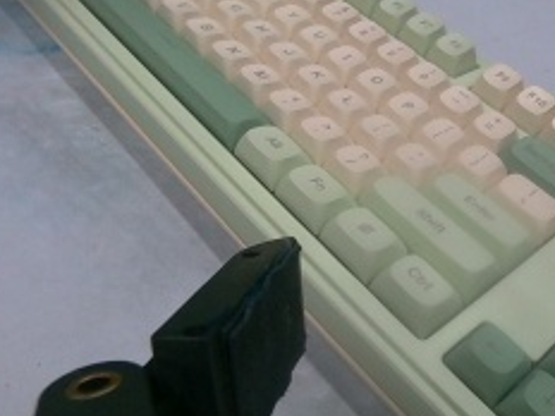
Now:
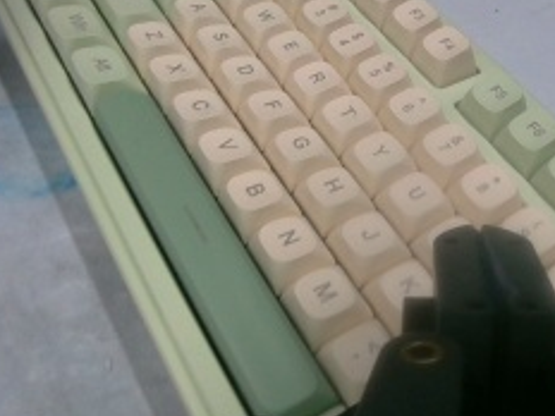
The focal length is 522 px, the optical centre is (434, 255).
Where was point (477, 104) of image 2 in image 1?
out of view
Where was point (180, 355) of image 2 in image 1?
[163, 109]
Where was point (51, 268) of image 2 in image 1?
[49, 92]
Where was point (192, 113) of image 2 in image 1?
out of view
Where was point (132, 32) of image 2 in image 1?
out of view
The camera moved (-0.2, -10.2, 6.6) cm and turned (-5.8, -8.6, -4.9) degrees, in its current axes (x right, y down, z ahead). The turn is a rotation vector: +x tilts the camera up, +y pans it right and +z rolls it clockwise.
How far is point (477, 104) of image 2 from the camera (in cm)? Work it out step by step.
Same point in image 1: out of view, so can't triangulate
Depth ≈ 17.0 cm
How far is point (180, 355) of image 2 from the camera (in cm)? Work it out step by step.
Same point in image 1: (163, 109)
Lens distortion: small
With the camera's turn undone = (163, 109) rotated by (5.8, 8.6, 4.9) degrees = (263, 42)
Parallax in y = 42 − 355 = -313 px
Pixels from centre = 42 − 255 = -213 px
Depth = (focal length × move down − pixels from centre × move ahead) / parallax = (522 × (-10.2) − (-213) × 6.6) / (-313) = (-5324.4 − (-1405.8)) / (-313) = -3918.6 / (-313) = 12.5 cm
